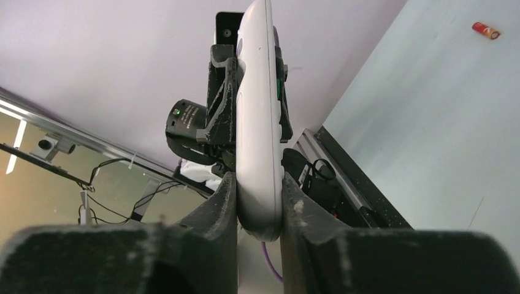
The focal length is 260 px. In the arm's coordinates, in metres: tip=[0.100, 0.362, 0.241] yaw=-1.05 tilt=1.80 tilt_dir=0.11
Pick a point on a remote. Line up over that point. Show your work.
Remote: at (258, 116)
Spot straight below the gripper: below the picture
Offset right in the picture ≈ 0.032 m
Offset up in the picture ≈ -0.008 m (as if seen from straight overhead; perspective puts the point's pixel above the landing spot)
Picture right, in the arm's axes = (cos(yaw), sin(yaw)) = (cos(-1.05), sin(-1.05)) = (0.498, -0.867)
Picture up, in the arm's axes = (-sin(yaw), cos(yaw)) = (0.867, 0.498)
Move = offset right × picture right + offset up × picture up = 0.032 × (0.498, -0.867) + (-0.008) × (0.867, 0.498) = (0.009, -0.032) m
Target = tip + move = (0.100, 0.362) + (0.009, -0.032) = (0.109, 0.330) m
Distance to move = √(0.009² + (-0.032)²) = 0.033 m
Lined up to begin with (within 0.02 m)? 0.033 ≥ 0.02, so no
